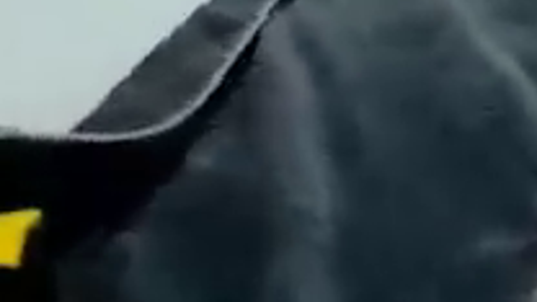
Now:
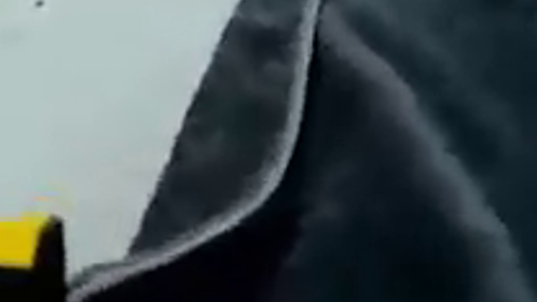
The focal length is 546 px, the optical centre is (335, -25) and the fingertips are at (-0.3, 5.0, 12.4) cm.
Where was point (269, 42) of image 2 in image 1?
[220, 29]
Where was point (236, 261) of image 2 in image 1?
[114, 174]
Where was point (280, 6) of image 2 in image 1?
[243, 4]
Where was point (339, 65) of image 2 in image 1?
[265, 59]
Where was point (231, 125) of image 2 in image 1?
[162, 81]
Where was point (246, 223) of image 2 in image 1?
[126, 143]
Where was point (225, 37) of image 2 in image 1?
[191, 17]
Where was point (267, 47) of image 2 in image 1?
[216, 32]
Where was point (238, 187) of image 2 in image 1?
[141, 123]
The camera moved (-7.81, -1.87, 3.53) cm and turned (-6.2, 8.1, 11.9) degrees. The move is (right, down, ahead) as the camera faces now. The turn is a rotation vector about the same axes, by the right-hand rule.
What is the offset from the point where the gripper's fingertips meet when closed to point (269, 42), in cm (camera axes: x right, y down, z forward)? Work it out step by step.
Match in image 1: (220, 29)
Lens distortion: small
Corrected for the turn = (220, 29) rotated by (6.2, -8.1, -11.9) degrees = (146, 2)
Shift in x = 146 − 269 = -123 px
Pixels from centre = 146 − 335 = -189 px
Depth = (focal length × move right − pixels from centre × move ahead) / shift = (546 × (-7.81) − (-189) × 3.53) / (-123) = (-4264.26 − (-667.17)) / (-123) = -3597.09 / (-123) = 29.2 cm
Right of the camera = (x − centre x) × depth / focal length = (269 − 335) × 29.2 / 546 = -3.5 cm
Down from the camera = (y − centre y) × depth / focal length = (42 − (-25)) × 29.2 / 546 = 3.6 cm
From the fingertips = (right, down, depth) − fingertips = (-3.5, 3.6, 29.2) − (-0.3, 5.0, 12.4) = (-3.2, -1.4, 16.8) cm
If I closed now, would that point be between the fingertips? no
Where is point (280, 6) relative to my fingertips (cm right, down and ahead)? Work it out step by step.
Match in image 1: (243, 4)
Lens distortion: small
Corrected for the turn = (243, 4) rotated by (6.2, -8.1, -11.9) degrees = (164, -28)
Shift in x = 164 − 280 = -116 px
Pixels from centre = 164 − 335 = -171 px
Depth = (focal length × move right − pixels from centre × move ahead) / shift = (546 × (-7.81) − (-171) × 3.53) / (-116) = (-4264.26 − (-603.63)) / (-116) = -3660.63 / (-116) = 31.6 cm
Right of the camera = (x − centre x) × depth / focal length = (280 − 335) × 31.6 / 546 = -3.2 cm
Down from the camera = (y − centre y) × depth / focal length = (6 − (-25)) × 31.6 / 546 = 1.8 cm
From the fingertips = (right, down, depth) − fingertips = (-3.2, 1.8, 31.6) − (-0.3, 5.0, 12.4) = (-2.9, -3.2, 19.2) cm
If I closed now, would that point be between the fingertips? no
